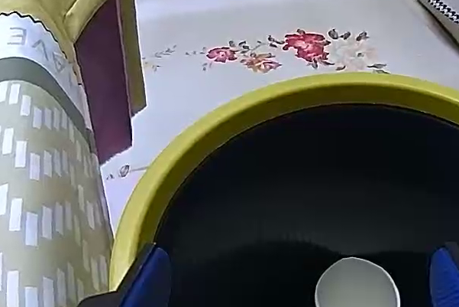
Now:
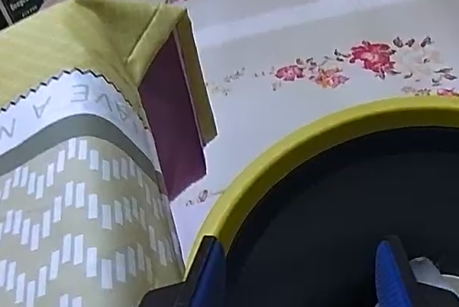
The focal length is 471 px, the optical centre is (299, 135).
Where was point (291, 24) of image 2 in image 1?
[227, 6]
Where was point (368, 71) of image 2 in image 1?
[301, 59]
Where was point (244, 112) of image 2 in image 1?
[173, 88]
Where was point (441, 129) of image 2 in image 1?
[392, 108]
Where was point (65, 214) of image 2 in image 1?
out of view
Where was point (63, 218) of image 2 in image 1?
out of view
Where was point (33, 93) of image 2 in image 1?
out of view
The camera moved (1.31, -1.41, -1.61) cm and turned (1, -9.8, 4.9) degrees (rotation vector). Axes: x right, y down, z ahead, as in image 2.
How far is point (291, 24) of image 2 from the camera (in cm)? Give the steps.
In image 1: (227, 6)
Lens distortion: too large to triangulate
Depth ~ 135.7 cm
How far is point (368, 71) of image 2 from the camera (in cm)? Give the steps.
In image 1: (301, 59)
Lens distortion: small
With the camera's turn undone = (301, 59) rotated by (-1, 9.8, -4.9) degrees = (376, 63)
Disparity in x = 376 - 368 = 8 px, too small to triangulate
Depth ~ 111.1 cm
